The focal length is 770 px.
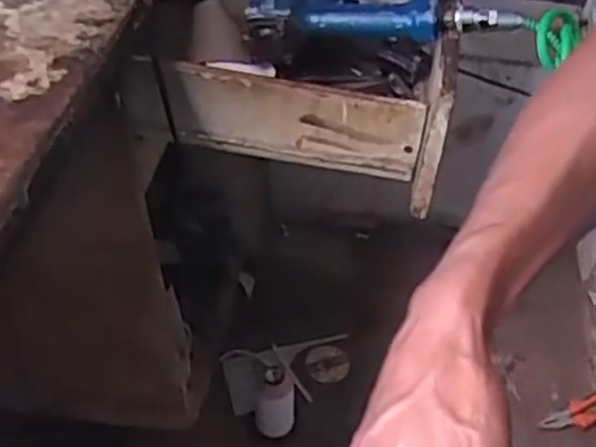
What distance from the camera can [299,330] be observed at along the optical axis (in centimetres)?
126.8

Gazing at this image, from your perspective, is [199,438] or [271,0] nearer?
[271,0]

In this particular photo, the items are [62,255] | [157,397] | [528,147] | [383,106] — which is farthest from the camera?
[157,397]

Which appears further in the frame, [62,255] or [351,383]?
[351,383]

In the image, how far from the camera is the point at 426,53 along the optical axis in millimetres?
737

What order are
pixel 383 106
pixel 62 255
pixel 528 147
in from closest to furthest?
pixel 528 147 < pixel 383 106 < pixel 62 255

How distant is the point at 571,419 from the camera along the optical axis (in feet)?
3.85

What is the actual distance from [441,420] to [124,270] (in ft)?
1.97

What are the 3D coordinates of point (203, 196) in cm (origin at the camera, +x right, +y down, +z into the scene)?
(-15.2, -4.3, 129.8)

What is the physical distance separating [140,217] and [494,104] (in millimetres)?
711

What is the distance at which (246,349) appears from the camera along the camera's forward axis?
1.25m

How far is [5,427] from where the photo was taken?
3.623 ft

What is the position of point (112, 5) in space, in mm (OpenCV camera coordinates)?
(-145, -173, 633)

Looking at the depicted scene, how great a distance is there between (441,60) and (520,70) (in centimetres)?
63.6

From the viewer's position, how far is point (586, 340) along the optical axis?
4.239ft

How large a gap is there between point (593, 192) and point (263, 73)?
389 millimetres

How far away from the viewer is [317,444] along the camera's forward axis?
1.12 m

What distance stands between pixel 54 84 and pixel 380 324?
2.744 feet

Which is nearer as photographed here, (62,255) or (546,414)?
(62,255)

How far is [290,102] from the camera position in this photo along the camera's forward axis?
2.262ft

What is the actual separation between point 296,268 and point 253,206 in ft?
0.44

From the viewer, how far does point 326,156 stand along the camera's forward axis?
2.396 ft

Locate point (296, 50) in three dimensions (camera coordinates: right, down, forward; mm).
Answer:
(0, -157, 705)
